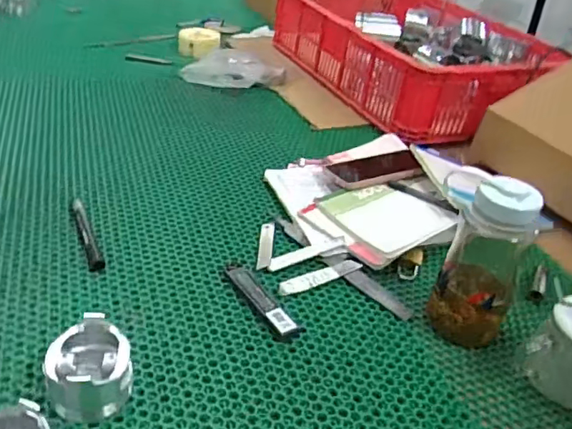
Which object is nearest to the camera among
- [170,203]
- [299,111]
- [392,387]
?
[392,387]

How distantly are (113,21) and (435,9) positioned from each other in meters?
0.806

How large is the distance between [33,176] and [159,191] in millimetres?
185

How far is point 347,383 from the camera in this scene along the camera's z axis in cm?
53.5

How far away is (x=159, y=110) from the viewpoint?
3.248 feet

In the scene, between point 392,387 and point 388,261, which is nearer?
point 392,387

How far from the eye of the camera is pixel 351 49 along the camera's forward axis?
3.444 feet

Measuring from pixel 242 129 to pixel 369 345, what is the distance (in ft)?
1.653

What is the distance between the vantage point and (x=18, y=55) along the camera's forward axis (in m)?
1.148

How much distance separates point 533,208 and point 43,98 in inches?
33.71

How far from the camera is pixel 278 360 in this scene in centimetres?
54.8

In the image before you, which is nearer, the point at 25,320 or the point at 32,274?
the point at 25,320

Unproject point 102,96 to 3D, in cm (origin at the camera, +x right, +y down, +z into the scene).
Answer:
(-34.5, -22.1, 101.9)

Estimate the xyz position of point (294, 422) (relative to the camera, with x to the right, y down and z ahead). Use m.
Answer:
(0.008, 0.187, 0.492)

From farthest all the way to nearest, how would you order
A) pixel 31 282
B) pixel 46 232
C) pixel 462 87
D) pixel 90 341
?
pixel 462 87 > pixel 46 232 > pixel 31 282 > pixel 90 341

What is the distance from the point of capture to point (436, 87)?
907 millimetres

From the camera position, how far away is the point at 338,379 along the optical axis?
1.763 ft

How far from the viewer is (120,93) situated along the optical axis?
3.386 ft

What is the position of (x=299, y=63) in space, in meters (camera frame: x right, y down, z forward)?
(0.031, -0.350, 1.274)

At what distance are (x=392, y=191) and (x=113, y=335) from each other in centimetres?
42.8

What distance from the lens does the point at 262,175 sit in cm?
83.5

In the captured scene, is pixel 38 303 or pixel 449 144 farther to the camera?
pixel 449 144

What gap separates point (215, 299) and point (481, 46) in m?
0.823
